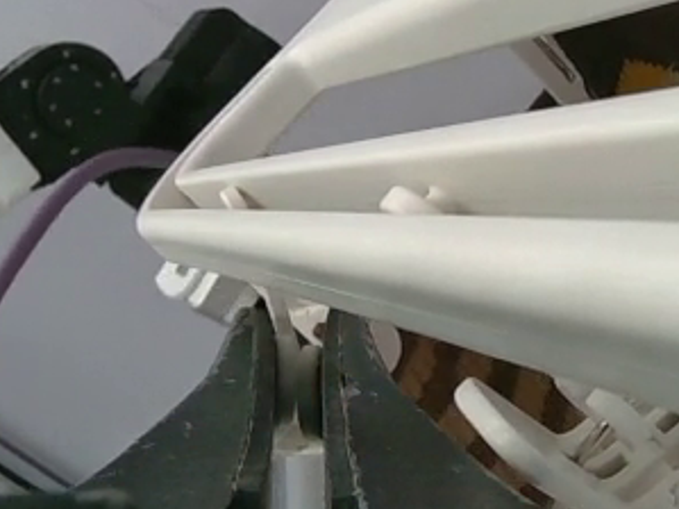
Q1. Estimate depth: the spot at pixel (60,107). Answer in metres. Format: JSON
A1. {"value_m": 0.439}

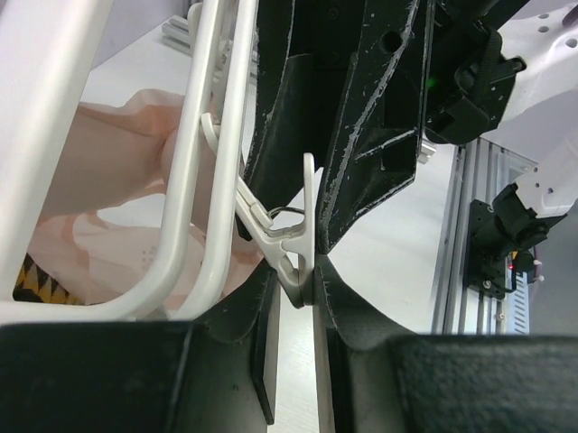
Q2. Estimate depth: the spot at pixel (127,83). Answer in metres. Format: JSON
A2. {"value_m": 0.679}

